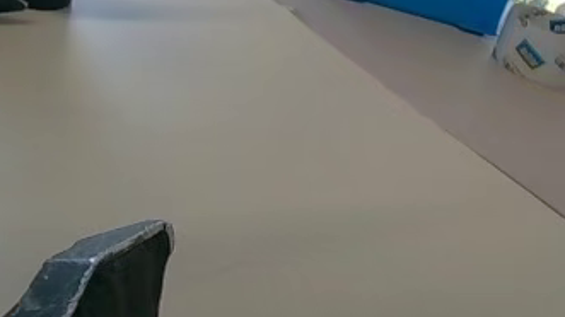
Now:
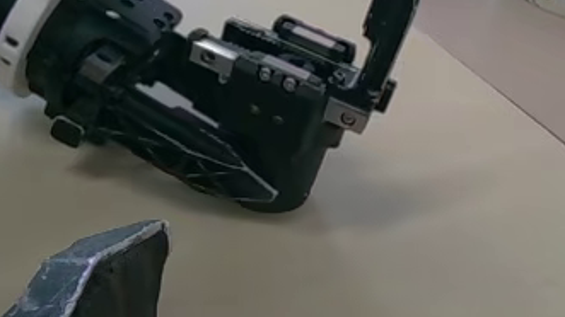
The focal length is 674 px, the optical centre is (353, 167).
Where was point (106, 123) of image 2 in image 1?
moved
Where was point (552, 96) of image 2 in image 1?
[535, 159]
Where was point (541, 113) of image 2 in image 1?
[524, 175]
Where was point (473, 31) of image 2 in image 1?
[454, 98]
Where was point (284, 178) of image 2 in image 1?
moved
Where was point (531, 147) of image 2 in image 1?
[511, 208]
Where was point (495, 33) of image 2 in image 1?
[478, 100]
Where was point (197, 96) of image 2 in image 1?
moved
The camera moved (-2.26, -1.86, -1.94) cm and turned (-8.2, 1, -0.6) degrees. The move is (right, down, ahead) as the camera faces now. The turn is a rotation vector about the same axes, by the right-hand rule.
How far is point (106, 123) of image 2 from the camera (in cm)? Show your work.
In image 1: it moved, so can't triangulate
Depth by eye ~ 26.0 cm
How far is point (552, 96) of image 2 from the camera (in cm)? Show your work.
In image 1: (535, 159)
Lens distortion: small
Without the rotation = (535, 159) rotated by (8.2, -1, 0.6) degrees = (525, 64)
Disparity in y = 64 - 96 = -32 px
Pixels from centre = 64 - 167 = -103 px
Depth = (focal length * move down - pixels from centre * move ahead) / disparity = (674 * (-1.86) - (-103) * (-1.94)) / (-32) = (-1253.64 - 199.82) / (-32) = -1453.46 / (-32) = 45.4 cm
